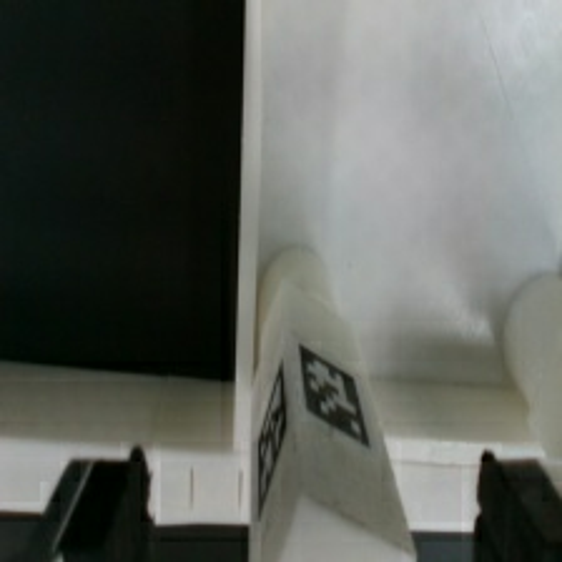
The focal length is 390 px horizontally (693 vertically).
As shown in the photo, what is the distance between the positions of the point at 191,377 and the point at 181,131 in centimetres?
6.3

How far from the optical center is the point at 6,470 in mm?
151

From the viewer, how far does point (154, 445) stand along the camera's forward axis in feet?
0.517

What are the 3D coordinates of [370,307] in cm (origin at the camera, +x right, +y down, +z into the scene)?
(3.8, 0.8, 17.8)

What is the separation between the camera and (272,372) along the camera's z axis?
0.421 feet

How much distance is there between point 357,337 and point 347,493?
8.9cm

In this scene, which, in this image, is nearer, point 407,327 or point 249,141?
point 249,141

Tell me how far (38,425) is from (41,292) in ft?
0.104

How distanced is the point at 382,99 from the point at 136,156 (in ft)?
0.321

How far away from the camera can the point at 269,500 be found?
10.3 cm

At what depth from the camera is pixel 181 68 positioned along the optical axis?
150 millimetres

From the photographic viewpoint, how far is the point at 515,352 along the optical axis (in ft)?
0.579

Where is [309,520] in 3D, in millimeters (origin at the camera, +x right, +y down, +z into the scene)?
(6, 31, 89)

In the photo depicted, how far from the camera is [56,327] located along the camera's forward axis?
0.171 metres

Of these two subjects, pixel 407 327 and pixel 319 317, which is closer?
pixel 319 317

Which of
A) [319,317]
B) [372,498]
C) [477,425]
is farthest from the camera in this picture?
[477,425]

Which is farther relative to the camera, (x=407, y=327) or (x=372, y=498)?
(x=407, y=327)

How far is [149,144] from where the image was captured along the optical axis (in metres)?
0.155

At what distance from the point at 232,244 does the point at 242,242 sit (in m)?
0.013

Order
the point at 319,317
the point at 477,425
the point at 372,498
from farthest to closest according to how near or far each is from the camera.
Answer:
the point at 477,425 → the point at 319,317 → the point at 372,498

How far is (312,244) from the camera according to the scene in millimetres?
169

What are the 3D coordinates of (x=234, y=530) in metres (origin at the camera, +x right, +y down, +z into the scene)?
(-0.026, 0.074, 0.205)

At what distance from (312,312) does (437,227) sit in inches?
2.63
